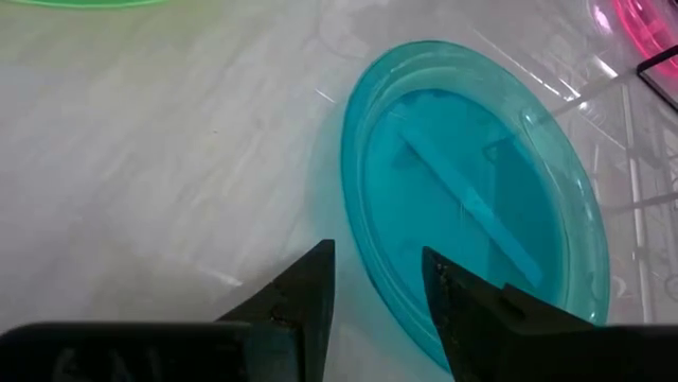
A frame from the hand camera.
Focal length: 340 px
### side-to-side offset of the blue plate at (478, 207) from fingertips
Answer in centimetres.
right 5.1 cm

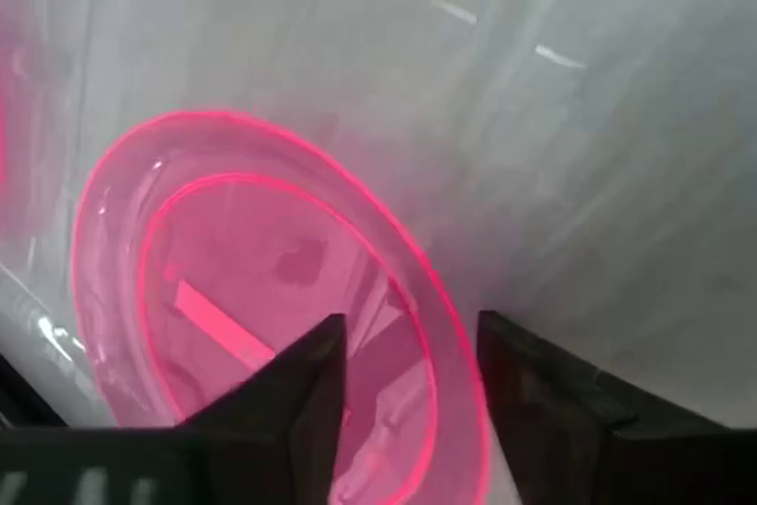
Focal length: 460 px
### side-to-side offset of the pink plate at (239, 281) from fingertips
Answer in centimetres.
left 5.2 cm

